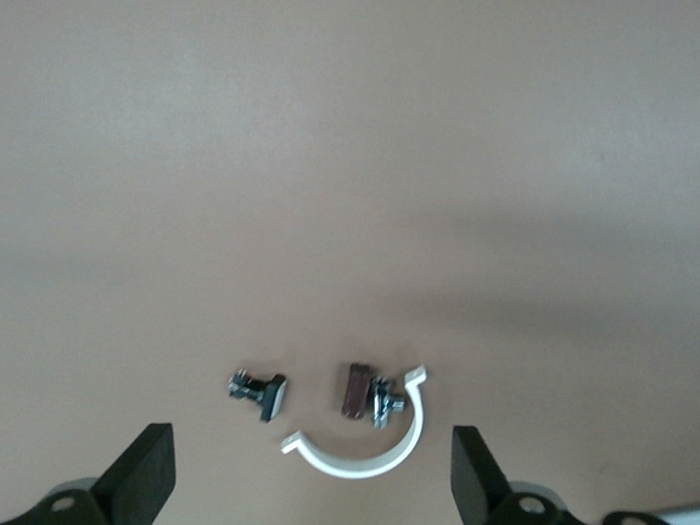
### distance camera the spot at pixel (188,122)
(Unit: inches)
20.1 inches

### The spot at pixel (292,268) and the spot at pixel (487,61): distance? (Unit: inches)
12.0 inches

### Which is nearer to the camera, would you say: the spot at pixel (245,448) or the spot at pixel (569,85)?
the spot at pixel (569,85)

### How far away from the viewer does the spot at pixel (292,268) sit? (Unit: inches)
21.4 inches

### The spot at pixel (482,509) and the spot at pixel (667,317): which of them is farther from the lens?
the spot at pixel (667,317)

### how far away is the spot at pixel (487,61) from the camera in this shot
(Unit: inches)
19.4 inches

